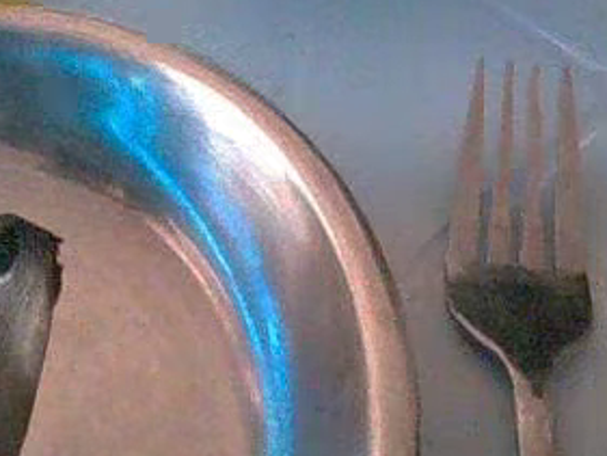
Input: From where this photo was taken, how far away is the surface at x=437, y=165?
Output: about 16.7 centimeters
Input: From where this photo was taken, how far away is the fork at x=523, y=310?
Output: about 14.1 centimeters
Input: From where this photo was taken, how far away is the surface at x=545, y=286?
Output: about 14.4 centimeters
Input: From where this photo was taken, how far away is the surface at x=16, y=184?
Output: about 15.5 centimeters
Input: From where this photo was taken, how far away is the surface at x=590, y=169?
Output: about 16.5 centimeters
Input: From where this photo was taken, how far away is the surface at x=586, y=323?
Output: about 13.9 centimeters
